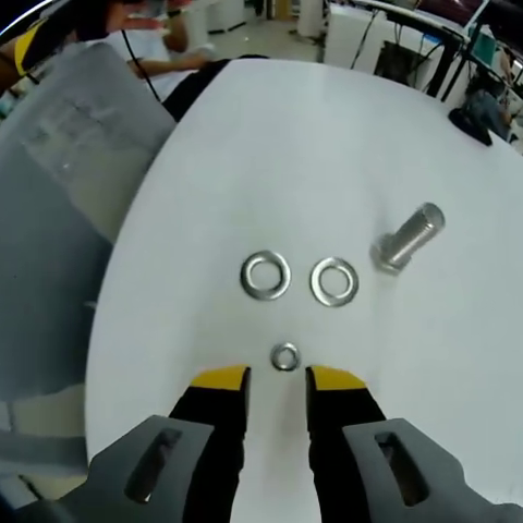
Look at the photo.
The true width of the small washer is 19 millimeters.
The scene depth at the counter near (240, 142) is 211 millimeters.
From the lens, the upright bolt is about 123 millimeters away.
